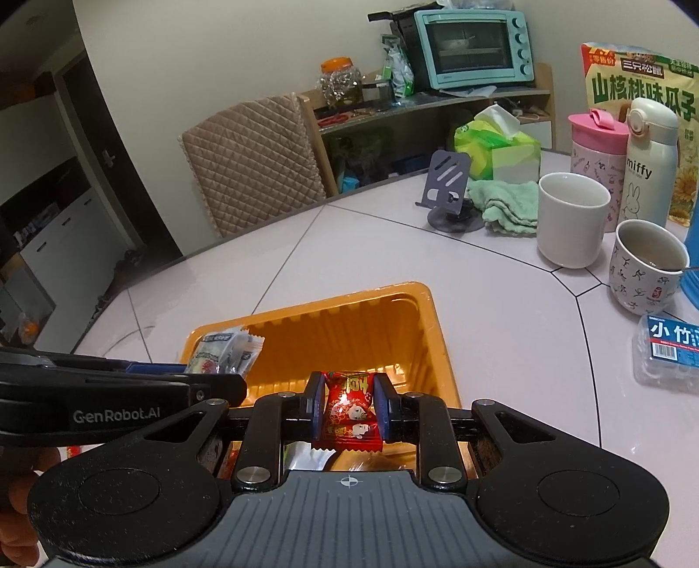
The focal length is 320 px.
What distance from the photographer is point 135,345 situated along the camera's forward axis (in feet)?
1.34

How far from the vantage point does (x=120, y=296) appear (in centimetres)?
55.4

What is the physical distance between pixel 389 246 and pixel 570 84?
3.425 ft

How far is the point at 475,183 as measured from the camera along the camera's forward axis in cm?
40.9

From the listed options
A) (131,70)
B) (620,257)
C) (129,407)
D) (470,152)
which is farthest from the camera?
(131,70)

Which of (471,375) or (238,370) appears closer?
(238,370)

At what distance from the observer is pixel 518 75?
2.843 feet

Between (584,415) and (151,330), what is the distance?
53.5cm

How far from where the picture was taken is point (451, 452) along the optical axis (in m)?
0.07

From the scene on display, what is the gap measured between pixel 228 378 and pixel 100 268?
2.90 metres

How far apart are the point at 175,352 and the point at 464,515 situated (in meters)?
0.41

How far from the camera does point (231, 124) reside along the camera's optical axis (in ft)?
3.05

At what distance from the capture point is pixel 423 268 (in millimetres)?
369

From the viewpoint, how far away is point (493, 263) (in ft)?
1.13

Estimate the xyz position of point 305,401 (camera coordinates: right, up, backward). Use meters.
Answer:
(-0.014, -0.032, -0.102)

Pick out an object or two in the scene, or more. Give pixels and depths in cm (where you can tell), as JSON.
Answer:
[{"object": "patterned mug", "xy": [647, 271]}, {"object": "pink tumbler", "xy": [594, 149], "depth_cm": 27.2}, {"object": "seed bag", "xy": [638, 88]}, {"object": "red candy packet", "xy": [350, 411]}, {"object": "phone stand", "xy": [450, 188], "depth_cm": 37.7}, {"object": "miffy bottle", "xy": [651, 166]}]

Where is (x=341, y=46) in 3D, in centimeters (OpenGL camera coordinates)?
(-2.8, 97.8, -96.9)

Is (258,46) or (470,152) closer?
(470,152)
